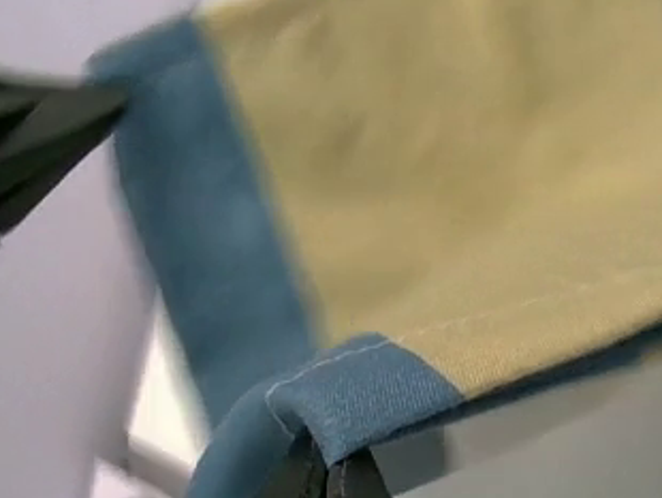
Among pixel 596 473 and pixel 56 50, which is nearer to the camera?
pixel 596 473

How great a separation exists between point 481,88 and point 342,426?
0.829 ft

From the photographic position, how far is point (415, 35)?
365 mm

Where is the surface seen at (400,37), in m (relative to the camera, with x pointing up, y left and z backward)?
(0.088, -0.030, -0.366)

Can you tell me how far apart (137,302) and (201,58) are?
20.77 inches

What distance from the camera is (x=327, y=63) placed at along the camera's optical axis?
1.197 feet

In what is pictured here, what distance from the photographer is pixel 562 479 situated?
1.245 ft

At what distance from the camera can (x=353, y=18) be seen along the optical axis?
367mm

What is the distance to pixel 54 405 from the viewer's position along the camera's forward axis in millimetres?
805

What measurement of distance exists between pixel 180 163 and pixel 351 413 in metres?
0.250

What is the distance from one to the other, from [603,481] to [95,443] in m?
0.592

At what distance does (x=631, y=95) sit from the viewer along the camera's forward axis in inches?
13.68

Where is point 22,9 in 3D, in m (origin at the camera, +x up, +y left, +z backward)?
(0.218, 0.284, -0.817)

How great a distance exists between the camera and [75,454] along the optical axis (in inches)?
32.00

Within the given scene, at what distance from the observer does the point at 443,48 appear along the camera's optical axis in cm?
36.3

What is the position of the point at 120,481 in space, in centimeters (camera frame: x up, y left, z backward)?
(-21.8, 19.7, -77.0)

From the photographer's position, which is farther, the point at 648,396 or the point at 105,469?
the point at 105,469

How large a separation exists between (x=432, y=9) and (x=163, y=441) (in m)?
0.496

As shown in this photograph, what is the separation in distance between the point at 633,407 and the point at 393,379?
256 millimetres

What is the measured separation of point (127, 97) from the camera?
37.1cm

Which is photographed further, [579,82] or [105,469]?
[105,469]
